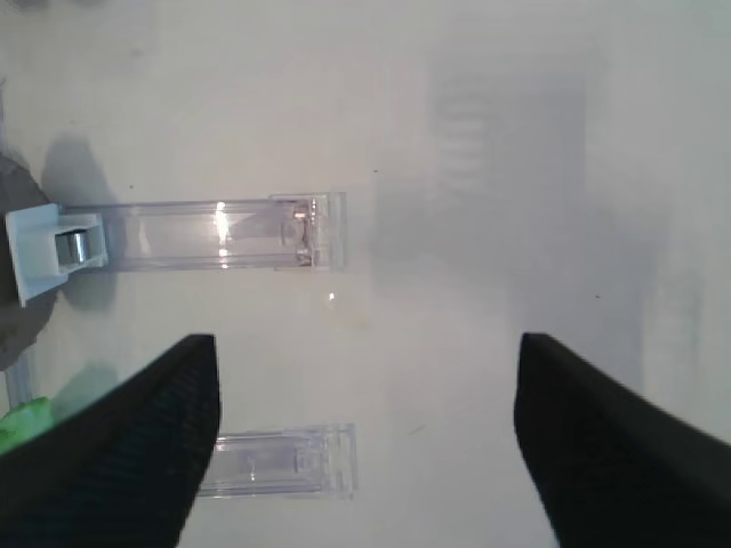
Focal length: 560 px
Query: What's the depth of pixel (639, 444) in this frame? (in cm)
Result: It's roughly 7.5cm from the lens.
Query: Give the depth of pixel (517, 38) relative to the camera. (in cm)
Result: Around 26.6cm.
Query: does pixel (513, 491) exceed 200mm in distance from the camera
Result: yes
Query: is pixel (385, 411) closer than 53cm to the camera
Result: yes
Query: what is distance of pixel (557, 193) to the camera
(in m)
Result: About 0.279m from the camera.
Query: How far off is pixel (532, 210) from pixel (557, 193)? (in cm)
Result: 1.5cm
